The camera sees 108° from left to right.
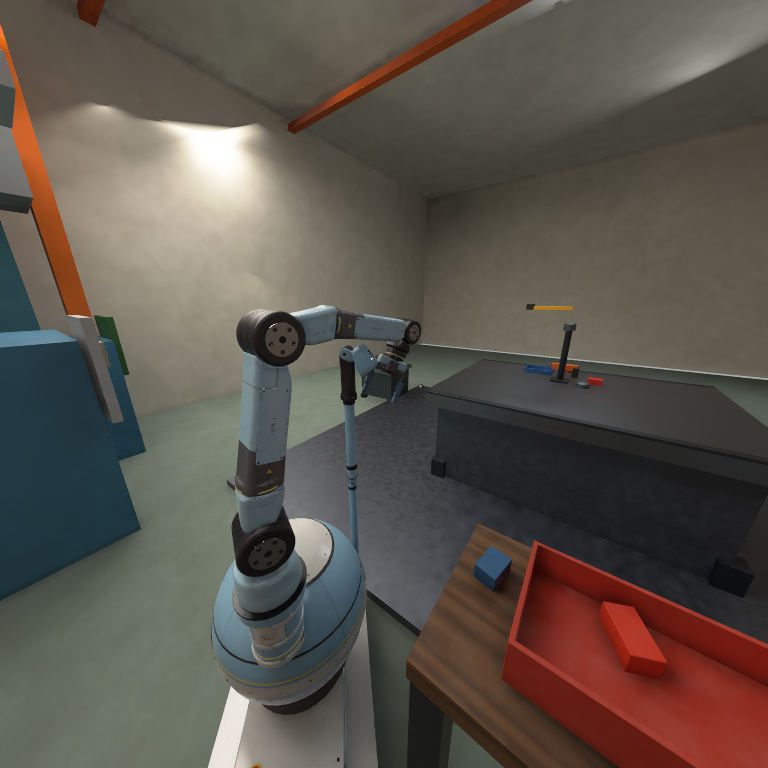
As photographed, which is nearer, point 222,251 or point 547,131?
point 222,251

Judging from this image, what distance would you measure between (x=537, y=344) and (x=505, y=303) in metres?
1.493

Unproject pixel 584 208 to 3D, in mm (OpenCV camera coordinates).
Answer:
(4768, -4174, 6534)

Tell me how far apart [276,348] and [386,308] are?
7683 millimetres

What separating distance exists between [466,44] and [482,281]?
17.662ft

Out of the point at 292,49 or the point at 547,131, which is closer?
the point at 292,49

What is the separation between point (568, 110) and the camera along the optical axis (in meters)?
4.578

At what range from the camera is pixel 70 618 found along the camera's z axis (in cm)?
142.1

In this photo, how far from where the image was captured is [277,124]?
463.9 centimetres

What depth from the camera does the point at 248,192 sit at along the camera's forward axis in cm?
445.9

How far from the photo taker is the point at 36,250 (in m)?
2.901

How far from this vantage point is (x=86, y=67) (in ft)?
9.699

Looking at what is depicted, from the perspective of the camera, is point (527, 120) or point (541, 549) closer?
point (541, 549)

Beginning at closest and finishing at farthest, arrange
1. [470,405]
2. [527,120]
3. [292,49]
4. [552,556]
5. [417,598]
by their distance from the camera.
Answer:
[552,556]
[417,598]
[470,405]
[292,49]
[527,120]

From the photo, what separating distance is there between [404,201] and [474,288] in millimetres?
3204

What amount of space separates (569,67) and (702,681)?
6120 millimetres

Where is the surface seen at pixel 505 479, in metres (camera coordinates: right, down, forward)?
(0.932, 0.733, 2.107)

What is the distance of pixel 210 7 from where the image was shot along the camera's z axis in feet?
9.623

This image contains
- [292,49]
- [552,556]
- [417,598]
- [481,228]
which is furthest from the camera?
[481,228]

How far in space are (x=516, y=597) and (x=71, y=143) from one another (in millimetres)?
5359

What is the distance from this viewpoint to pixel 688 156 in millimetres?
5445

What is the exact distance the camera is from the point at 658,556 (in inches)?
64.87

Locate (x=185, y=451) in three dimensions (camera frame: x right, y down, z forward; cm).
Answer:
(-215.3, 73.2, 297.9)
